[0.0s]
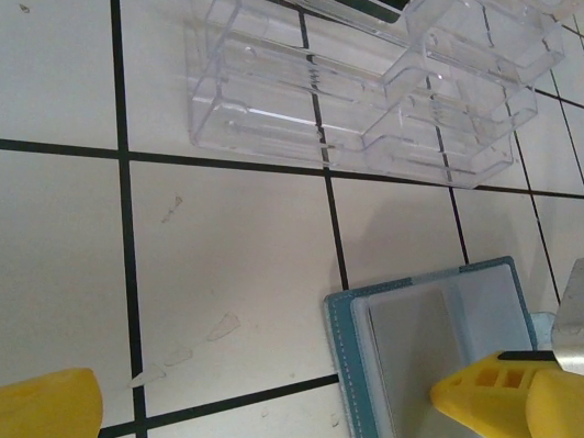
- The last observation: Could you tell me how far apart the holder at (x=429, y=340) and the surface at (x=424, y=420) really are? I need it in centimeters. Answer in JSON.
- {"estimate_cm": 3.8}
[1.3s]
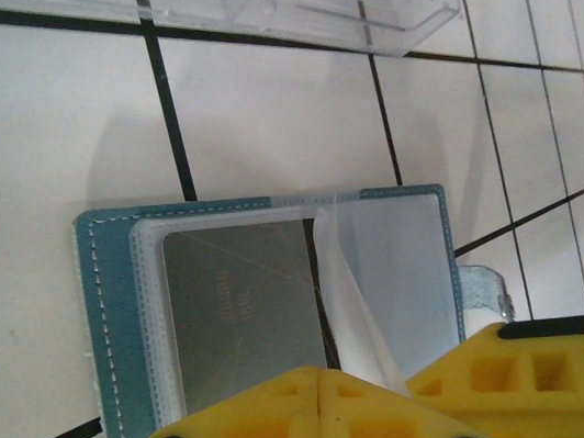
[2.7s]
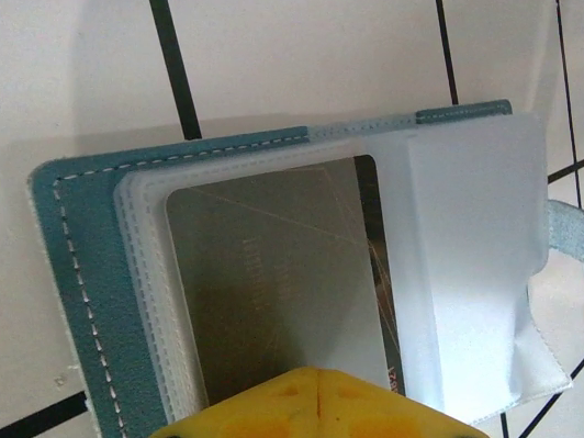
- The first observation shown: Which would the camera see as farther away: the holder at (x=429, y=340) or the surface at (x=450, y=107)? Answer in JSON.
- {"estimate": "surface at (x=450, y=107)"}
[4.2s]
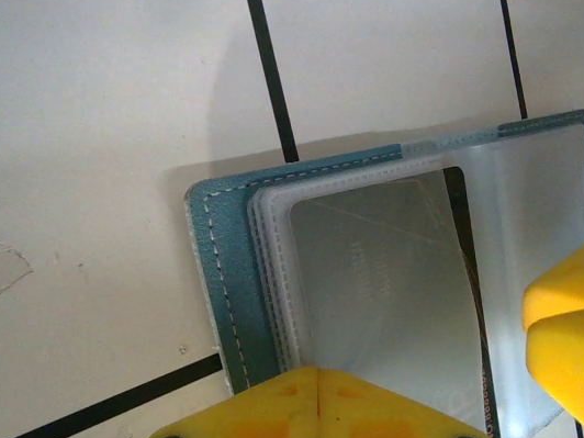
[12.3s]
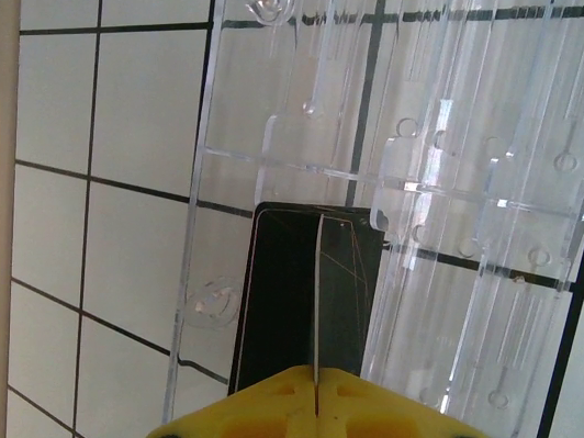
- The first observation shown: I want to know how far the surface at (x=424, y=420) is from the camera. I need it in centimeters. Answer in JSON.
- {"estimate_cm": 20.1}
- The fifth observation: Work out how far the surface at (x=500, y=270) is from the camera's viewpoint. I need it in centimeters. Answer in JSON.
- {"estimate_cm": 17.2}
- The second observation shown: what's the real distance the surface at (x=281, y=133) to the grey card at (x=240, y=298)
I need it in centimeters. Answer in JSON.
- {"estimate_cm": 6.1}
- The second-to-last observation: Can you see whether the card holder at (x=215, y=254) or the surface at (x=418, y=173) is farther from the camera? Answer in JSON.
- {"estimate": "surface at (x=418, y=173)"}
